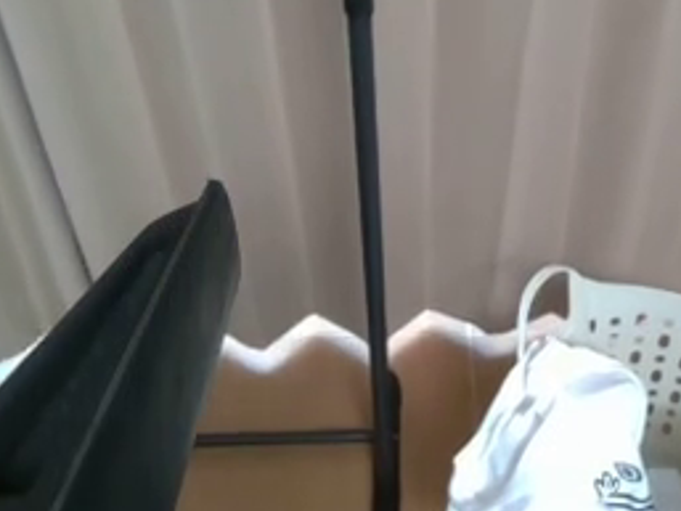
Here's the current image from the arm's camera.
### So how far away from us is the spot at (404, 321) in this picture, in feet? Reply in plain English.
Measured from the camera, the spot at (404, 321) is 4.8 feet away.

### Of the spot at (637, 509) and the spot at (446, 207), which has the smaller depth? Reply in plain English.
Checking the spot at (637, 509) against the spot at (446, 207), the one with less depth is the spot at (637, 509).

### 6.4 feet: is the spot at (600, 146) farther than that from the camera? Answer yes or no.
No

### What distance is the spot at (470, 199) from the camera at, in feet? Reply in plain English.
The distance between the camera and the spot at (470, 199) comes out to 4.2 feet.

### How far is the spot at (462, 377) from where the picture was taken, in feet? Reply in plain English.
The z-distance from the camera to the spot at (462, 377) is 4.6 feet.

